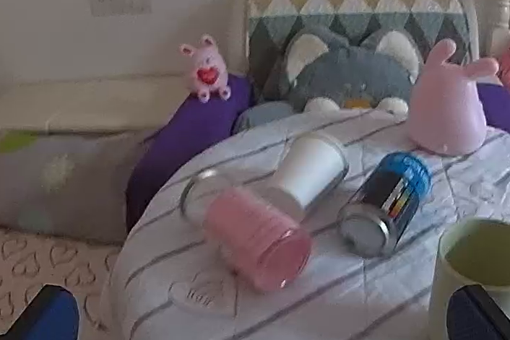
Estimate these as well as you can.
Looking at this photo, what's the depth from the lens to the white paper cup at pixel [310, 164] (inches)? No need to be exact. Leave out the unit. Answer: 19
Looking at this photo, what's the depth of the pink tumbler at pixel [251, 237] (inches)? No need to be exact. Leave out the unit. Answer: 15
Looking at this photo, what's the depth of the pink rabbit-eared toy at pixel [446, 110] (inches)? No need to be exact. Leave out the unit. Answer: 21
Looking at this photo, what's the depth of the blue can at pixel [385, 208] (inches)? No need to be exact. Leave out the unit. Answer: 16
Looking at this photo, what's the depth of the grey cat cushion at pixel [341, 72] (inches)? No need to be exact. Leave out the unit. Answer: 44
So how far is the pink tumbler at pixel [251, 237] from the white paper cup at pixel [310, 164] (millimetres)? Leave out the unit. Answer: 130
